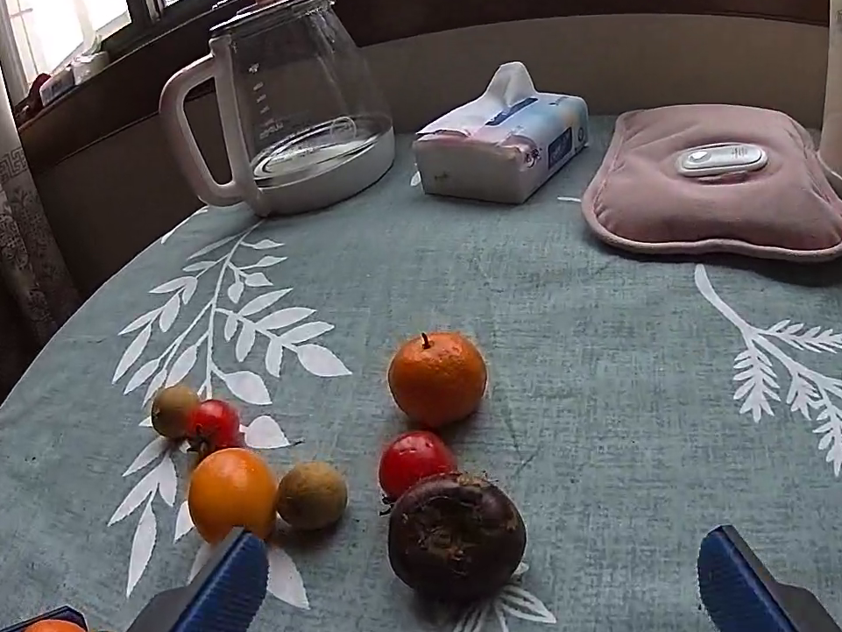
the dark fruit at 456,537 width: 4.3 cm
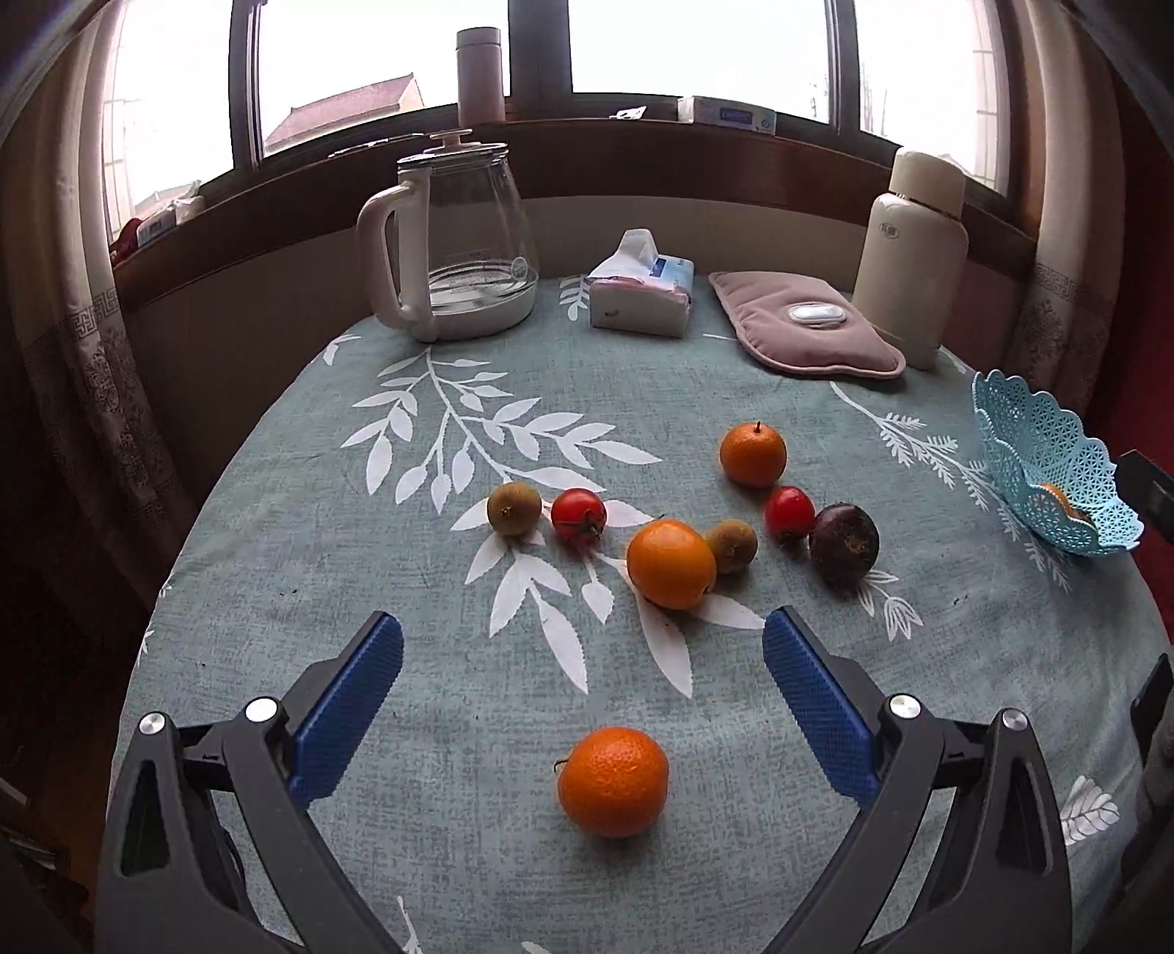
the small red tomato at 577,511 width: 2.7 cm
